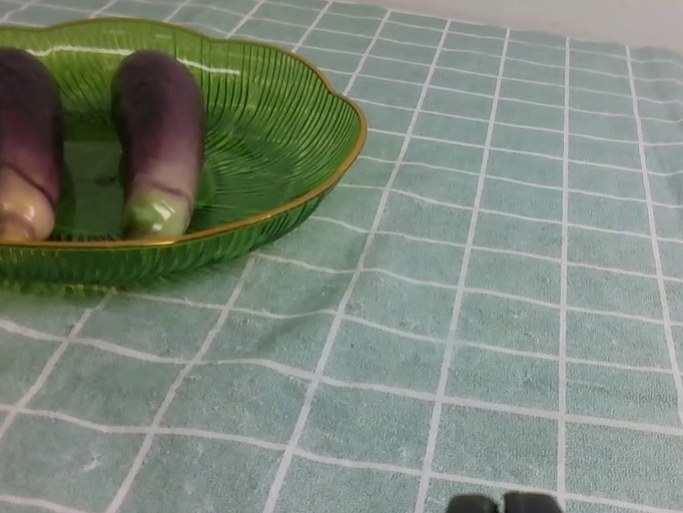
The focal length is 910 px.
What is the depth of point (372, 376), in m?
0.358
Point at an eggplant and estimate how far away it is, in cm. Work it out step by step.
Pixel: (157, 100)
Edges: (120, 144), (203, 144)
Size in pixels = 203 - 120 = 83 px
Physical size ≈ 3.6 cm
Distance = focal length · physical size / size in pixels = 910 · 3.6 / 83 = 39.5 cm
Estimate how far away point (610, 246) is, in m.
0.471
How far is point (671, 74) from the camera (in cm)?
70.8
